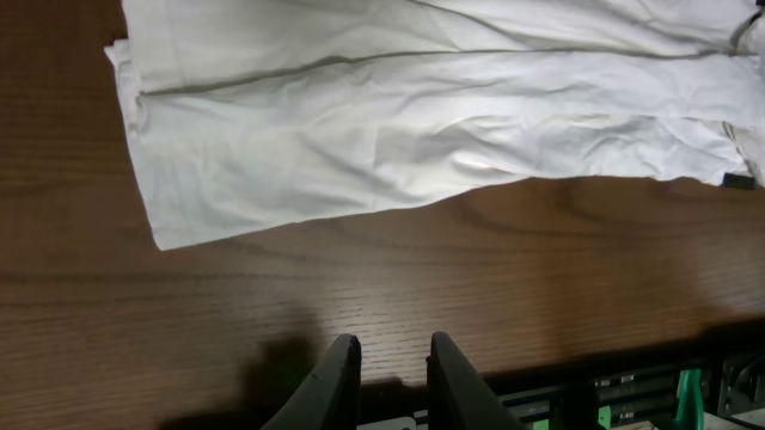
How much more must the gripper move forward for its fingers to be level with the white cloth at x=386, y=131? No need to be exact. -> ~21 cm.
